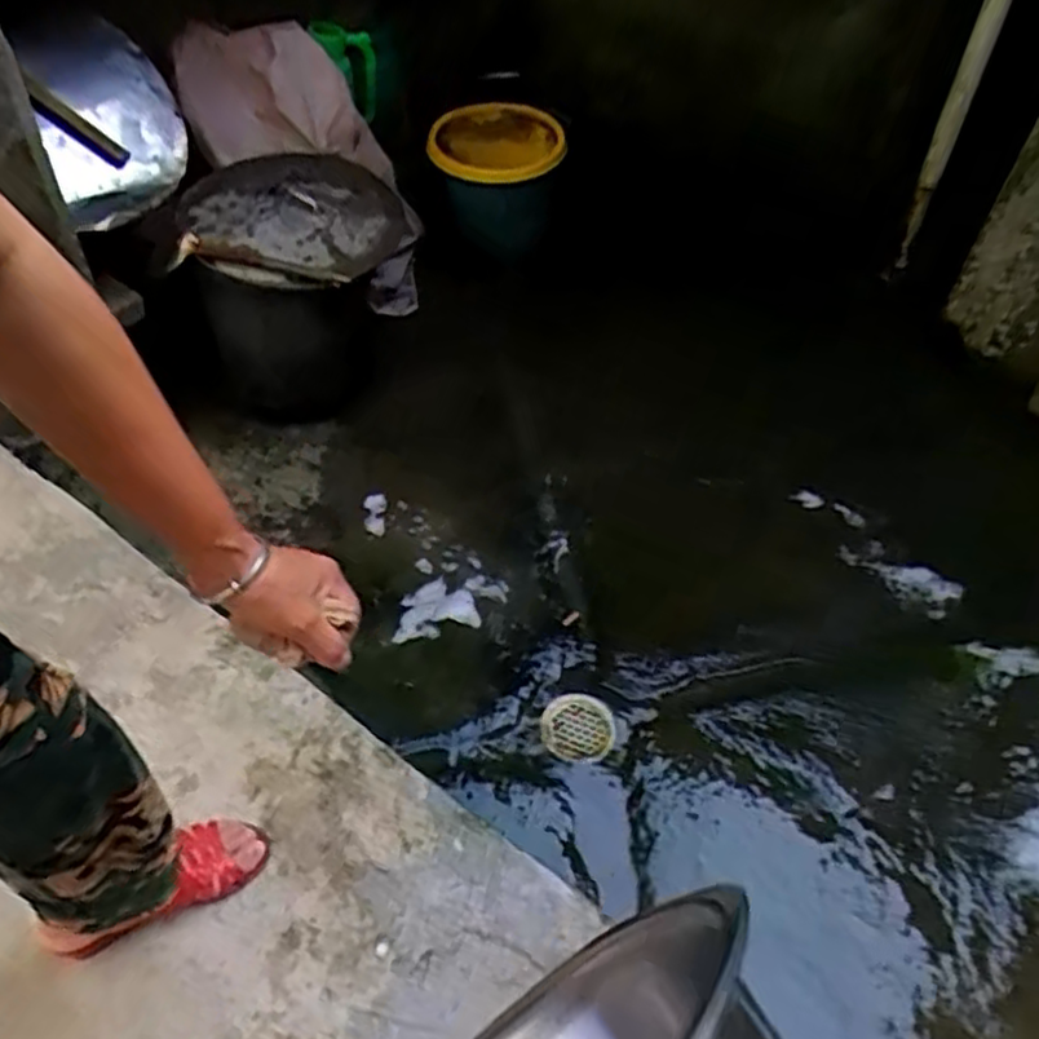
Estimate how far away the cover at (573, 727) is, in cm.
137.1
